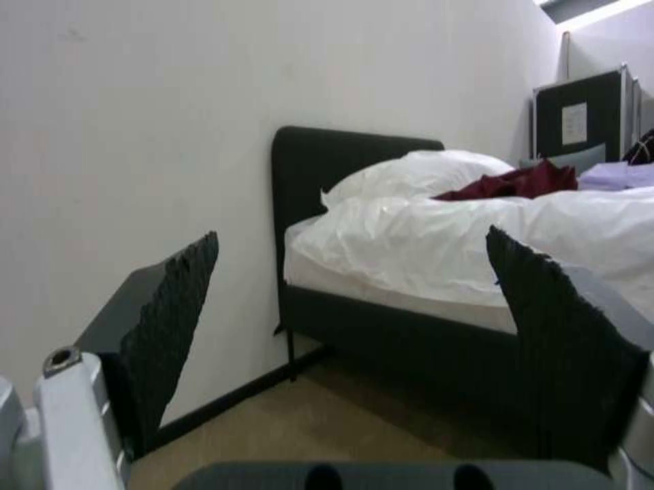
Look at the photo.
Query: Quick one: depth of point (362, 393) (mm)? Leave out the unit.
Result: 1315
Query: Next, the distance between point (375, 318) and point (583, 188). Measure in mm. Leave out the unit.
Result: 756
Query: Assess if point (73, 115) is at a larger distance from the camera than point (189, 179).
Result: no
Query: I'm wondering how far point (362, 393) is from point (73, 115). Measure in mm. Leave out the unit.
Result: 1197
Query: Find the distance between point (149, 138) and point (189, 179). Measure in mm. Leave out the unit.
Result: 160
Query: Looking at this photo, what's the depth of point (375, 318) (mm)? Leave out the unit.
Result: 1062
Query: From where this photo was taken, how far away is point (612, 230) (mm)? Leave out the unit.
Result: 628
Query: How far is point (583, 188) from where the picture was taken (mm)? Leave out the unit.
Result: 1073
